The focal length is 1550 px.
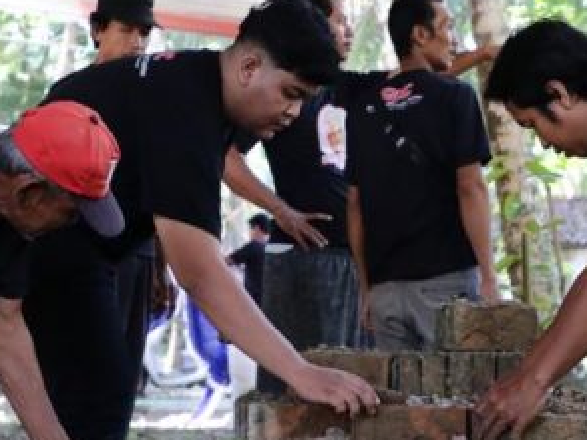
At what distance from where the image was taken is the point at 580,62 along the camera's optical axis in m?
3.60

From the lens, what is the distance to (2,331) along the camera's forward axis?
3968 millimetres

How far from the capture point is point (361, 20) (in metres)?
13.4

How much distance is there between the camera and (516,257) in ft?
29.5

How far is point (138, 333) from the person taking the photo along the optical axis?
5.33 metres

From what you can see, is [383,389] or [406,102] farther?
[406,102]

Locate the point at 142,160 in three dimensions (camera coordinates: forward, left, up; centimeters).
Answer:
(410, 40, 16)

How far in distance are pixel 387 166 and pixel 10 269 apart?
2339mm

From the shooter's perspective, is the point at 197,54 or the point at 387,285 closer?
the point at 197,54

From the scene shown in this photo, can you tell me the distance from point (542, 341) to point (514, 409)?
0.17 meters

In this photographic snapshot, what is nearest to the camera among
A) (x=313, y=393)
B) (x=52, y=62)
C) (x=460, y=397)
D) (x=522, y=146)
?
(x=313, y=393)

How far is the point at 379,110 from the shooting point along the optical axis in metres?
6.00

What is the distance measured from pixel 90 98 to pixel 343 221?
87.7 inches

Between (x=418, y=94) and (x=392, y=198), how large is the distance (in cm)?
42

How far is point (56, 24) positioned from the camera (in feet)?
109

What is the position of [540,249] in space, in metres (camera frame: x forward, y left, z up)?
(10.03, -1.60, -0.19)

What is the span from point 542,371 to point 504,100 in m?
0.66

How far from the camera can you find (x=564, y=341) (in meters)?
3.58

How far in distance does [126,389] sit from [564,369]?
178cm

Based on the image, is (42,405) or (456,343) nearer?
(42,405)

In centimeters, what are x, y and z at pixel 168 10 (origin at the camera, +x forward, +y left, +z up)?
(1583, 128, 214)

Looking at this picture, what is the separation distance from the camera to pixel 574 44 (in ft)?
11.9

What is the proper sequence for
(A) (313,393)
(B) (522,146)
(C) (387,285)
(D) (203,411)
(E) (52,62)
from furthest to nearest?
1. (E) (52,62)
2. (D) (203,411)
3. (B) (522,146)
4. (C) (387,285)
5. (A) (313,393)
